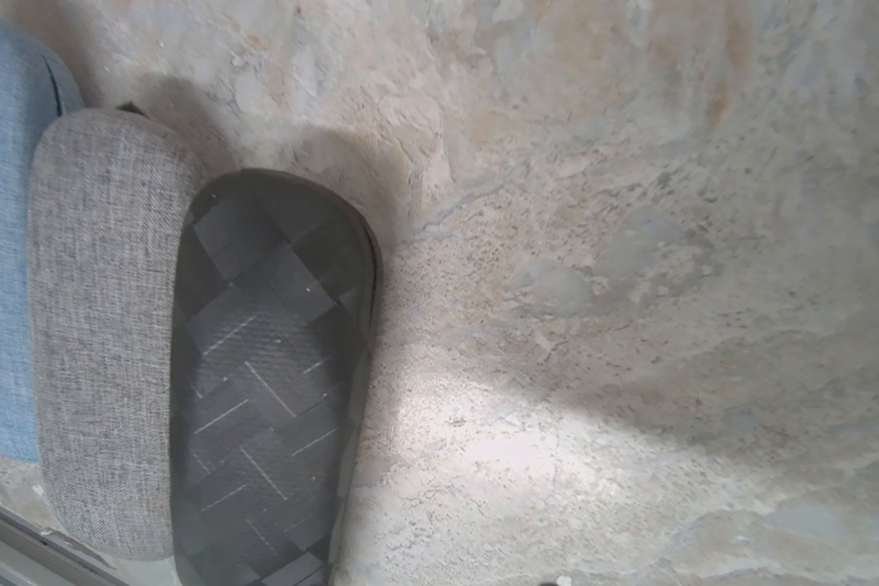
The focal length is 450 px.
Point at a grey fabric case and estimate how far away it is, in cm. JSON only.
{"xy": [116, 180], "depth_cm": 14.2}
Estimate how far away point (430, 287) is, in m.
0.148
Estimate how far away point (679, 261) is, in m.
0.122
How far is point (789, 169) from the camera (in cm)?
11.0
